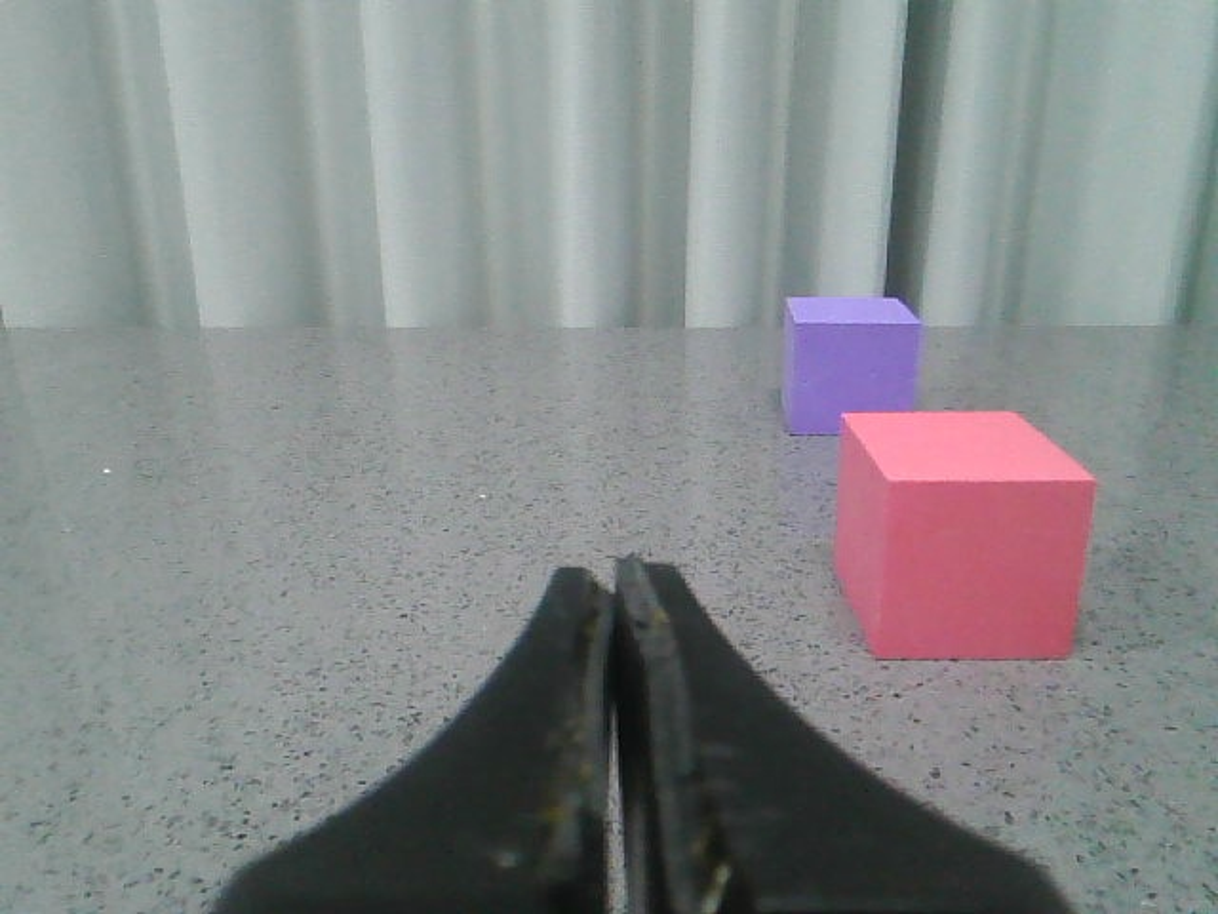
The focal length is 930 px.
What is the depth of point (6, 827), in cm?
23.0
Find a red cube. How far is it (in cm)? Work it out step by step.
Position in the image: (962, 505)
Edges: (836, 535), (1089, 535)
Apparent size = 1089 - 836 = 253 px
Physical size ≈ 8.2 cm
Distance = focal length * physical size / apparent size = 930 * 8.2 / 253 = 30.1 cm
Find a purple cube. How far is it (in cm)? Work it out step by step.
Position in the image: (851, 347)
Edges: (785, 365), (916, 365)
Apparent size = 916 - 785 = 131 px
Physical size ≈ 6.4 cm
Distance = focal length * physical size / apparent size = 930 * 6.4 / 131 = 45.4 cm
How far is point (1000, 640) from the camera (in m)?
0.29
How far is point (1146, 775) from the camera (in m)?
0.24
